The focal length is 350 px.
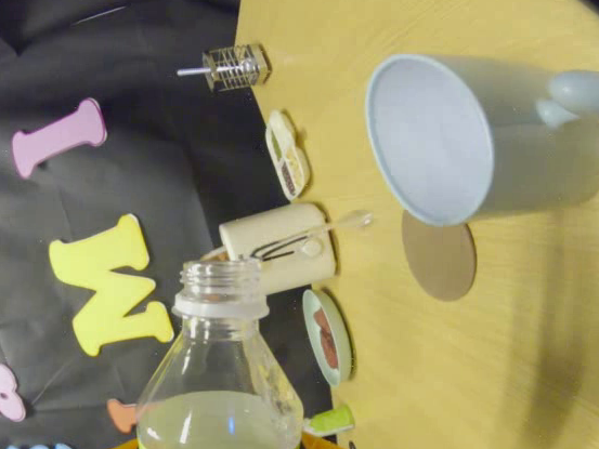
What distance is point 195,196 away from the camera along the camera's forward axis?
774 millimetres

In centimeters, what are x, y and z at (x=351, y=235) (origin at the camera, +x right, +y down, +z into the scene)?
(8.0, 1.6, 53.3)

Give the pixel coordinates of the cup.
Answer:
(460, 143)

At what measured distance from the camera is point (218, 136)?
781 mm

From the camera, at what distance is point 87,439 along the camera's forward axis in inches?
28.41

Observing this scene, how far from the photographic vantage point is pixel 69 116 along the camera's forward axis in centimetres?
72.6

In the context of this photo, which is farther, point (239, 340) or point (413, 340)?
point (413, 340)

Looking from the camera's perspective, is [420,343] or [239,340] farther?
[420,343]

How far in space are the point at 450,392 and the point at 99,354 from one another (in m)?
0.84

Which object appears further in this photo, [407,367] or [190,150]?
[190,150]

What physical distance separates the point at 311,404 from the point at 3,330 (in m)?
0.92

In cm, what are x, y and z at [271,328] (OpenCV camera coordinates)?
(-6.1, 27.7, 78.3)

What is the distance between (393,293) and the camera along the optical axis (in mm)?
440

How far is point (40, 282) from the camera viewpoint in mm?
722

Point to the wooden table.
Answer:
(482,385)

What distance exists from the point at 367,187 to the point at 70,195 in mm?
706

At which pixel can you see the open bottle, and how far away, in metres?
[219, 440], 0.080 metres

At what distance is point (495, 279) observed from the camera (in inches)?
9.55

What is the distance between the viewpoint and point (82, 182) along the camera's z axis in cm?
73.9

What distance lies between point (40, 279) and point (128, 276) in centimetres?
26.6
